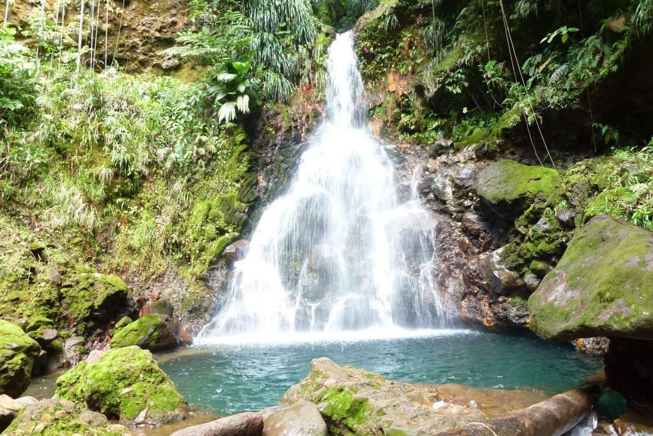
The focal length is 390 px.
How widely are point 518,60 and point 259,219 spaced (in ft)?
25.1

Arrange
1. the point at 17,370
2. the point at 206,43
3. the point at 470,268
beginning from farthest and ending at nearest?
the point at 206,43
the point at 470,268
the point at 17,370

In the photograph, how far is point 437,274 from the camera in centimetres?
867

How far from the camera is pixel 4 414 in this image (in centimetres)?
287

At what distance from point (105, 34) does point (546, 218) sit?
15.3 metres

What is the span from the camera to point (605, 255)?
135 inches

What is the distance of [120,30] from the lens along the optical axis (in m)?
14.2

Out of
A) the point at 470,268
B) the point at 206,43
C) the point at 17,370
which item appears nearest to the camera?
the point at 17,370

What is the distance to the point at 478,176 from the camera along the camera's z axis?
28.0 ft

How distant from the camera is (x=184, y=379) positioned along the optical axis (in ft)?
17.8

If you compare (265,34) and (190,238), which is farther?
(265,34)

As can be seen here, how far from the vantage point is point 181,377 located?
5523 millimetres

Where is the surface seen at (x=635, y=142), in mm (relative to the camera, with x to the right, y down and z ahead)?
(5920, -1452, 7395)

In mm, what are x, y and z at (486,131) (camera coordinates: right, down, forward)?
(4106, -2226, 9875)

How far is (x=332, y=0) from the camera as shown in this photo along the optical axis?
18.3 m

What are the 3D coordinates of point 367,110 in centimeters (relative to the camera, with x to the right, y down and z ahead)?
(139, -364, 1309)

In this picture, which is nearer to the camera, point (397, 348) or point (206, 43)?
point (397, 348)

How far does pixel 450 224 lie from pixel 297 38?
9222 millimetres

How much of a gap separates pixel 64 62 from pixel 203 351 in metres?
10.9

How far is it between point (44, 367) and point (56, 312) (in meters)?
1.05

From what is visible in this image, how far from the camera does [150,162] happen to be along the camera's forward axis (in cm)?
1090

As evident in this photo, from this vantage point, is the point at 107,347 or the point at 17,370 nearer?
the point at 17,370

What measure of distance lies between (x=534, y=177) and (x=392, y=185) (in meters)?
4.05
